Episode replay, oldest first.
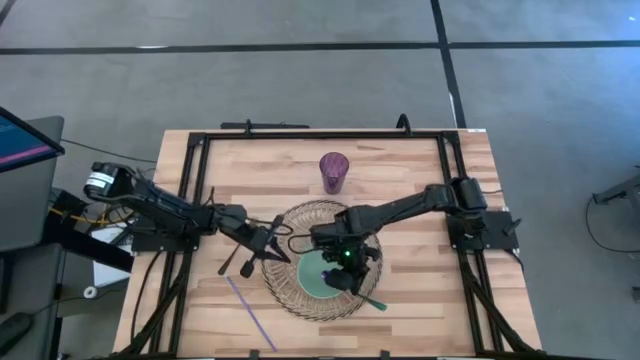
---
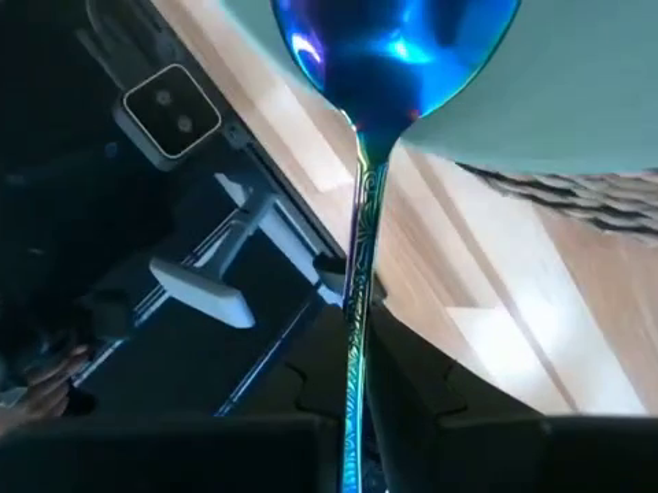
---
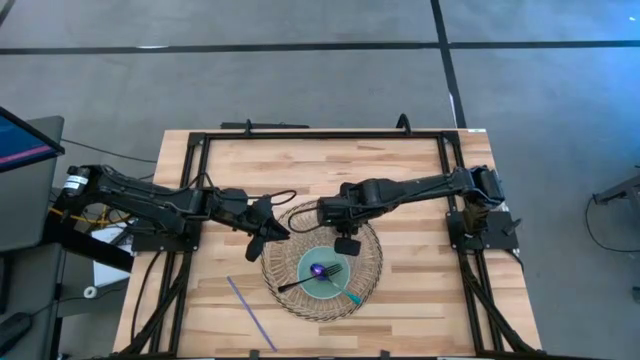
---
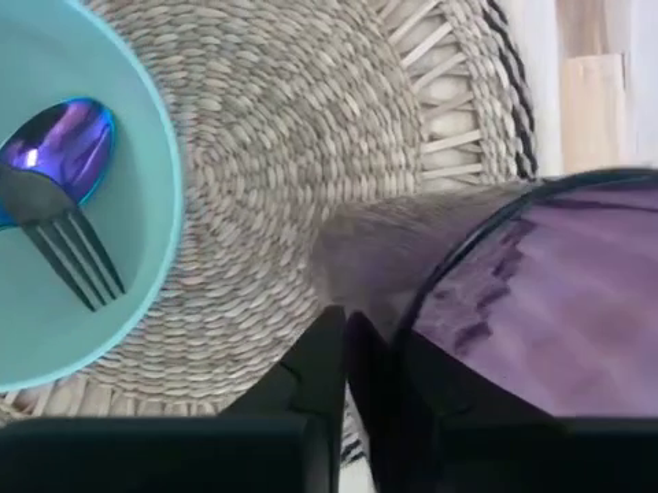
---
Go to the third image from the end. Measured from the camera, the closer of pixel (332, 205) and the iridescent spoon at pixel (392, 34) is the iridescent spoon at pixel (392, 34).
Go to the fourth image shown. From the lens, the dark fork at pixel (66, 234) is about 19.5 cm away.
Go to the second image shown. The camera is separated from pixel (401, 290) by 30.3 cm.
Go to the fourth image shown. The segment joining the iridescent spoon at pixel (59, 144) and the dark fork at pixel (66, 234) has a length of 4.1 cm.
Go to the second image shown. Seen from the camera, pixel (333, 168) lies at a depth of 25.7 cm.
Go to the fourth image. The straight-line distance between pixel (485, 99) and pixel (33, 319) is 25.3 cm.
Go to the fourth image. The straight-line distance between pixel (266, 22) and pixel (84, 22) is 10.2 cm.
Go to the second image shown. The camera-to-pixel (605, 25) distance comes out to 8.6 cm.
